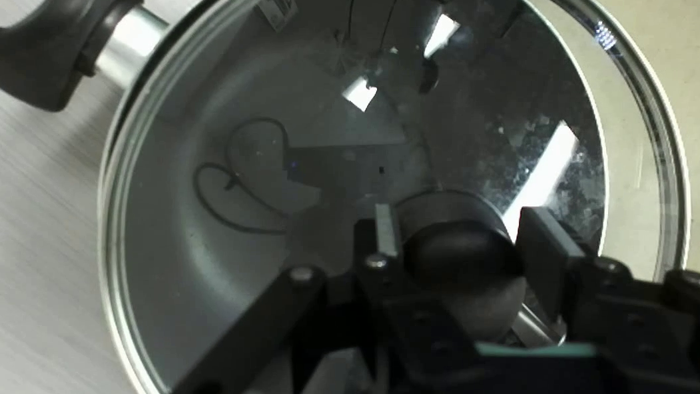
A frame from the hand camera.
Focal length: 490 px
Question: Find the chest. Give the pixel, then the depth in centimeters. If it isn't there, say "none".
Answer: none

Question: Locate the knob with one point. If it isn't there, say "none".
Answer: 463,252

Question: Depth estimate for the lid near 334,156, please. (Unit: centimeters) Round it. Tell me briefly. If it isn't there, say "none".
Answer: Around 21 cm.

